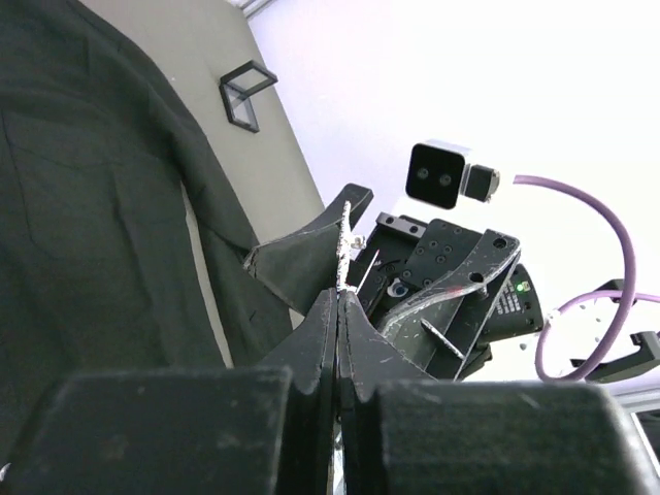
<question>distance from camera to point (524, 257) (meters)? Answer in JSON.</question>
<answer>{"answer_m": 0.757}</answer>
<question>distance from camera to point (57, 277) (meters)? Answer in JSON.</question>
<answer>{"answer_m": 0.325}</answer>
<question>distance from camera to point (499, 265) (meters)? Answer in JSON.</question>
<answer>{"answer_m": 0.223}</answer>
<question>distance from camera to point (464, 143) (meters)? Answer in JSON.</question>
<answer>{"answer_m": 0.758}</answer>
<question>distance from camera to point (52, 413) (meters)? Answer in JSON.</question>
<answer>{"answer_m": 0.032}</answer>
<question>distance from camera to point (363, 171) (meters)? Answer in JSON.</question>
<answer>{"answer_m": 0.833}</answer>
